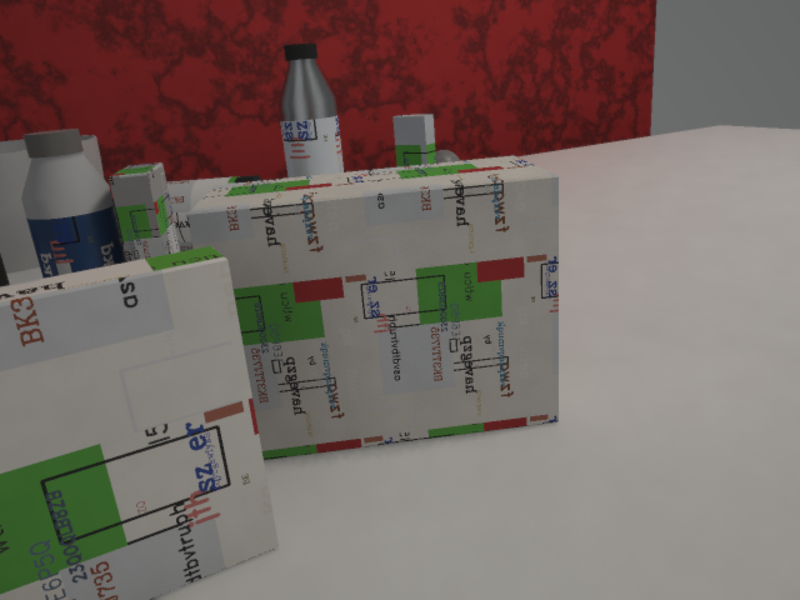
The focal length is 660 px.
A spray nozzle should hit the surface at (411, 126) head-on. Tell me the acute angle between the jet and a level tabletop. 0°
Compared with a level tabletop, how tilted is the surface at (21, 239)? 84°
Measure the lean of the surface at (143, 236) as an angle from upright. 0°
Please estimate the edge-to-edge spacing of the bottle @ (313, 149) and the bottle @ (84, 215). 8.7 inches
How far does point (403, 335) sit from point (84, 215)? 9.8 inches
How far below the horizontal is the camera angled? 20°
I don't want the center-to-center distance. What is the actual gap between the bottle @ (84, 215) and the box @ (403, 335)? 6.4 inches
